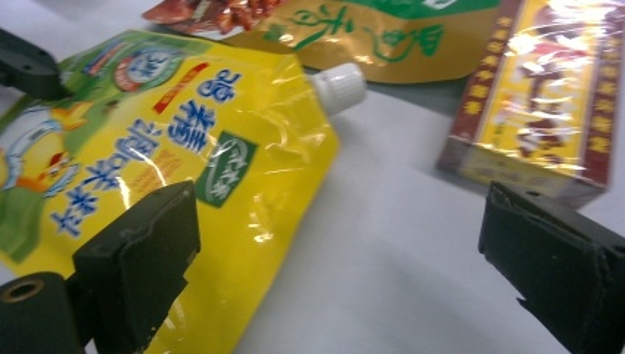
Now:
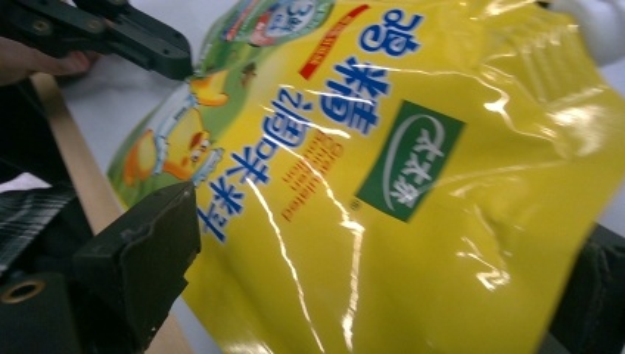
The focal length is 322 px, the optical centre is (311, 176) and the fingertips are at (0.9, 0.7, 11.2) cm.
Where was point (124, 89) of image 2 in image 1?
out of view
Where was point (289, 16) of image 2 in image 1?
[148, 62]
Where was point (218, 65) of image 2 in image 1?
[81, 96]
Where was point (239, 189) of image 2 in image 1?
[94, 194]
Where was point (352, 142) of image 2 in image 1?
[189, 157]
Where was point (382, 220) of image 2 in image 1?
[204, 205]
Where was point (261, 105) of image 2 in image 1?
[118, 130]
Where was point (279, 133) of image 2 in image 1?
[131, 150]
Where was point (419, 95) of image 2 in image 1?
[234, 127]
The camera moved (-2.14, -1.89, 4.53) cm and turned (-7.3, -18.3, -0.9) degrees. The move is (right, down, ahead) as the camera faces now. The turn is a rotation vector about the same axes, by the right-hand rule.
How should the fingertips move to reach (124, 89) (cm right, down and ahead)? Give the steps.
In image 1: out of view, so can't triangulate
Depth by eye ≈ 21.5 cm
Right of the camera = (x − centre x) × depth ÷ focal length = (124 − 311) × 21.5 ÷ 322 = -12.5 cm
Down from the camera = (y − centre y) × depth ÷ focal length = (89 − 176) × 21.5 ÷ 322 = -5.8 cm
From the fingertips = (right, down, depth) − fingertips = (-12.5, -5.8, 21.5) − (0.9, 0.7, 11.2) = (-13.4, -6.5, 10.3) cm
Between the fingers? no
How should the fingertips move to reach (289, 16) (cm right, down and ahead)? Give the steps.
In image 1: (148, 62)
Lens distortion: small, but the shift is too small to rely on once the turn is undone
Depth by eye ≈ 13.9 cm
Right of the camera = (x − centre x) × depth ÷ focal length = (289 − 311) × 13.9 ÷ 322 = -0.9 cm
Down from the camera = (y − centre y) × depth ÷ focal length = (16 − 176) × 13.9 ÷ 322 = -6.9 cm
From the fingertips = (right, down, depth) − fingertips = (-0.9, -6.9, 13.9) − (0.9, 0.7, 11.2) = (-1.8, -7.6, 2.7) cm
Between the fingers? no
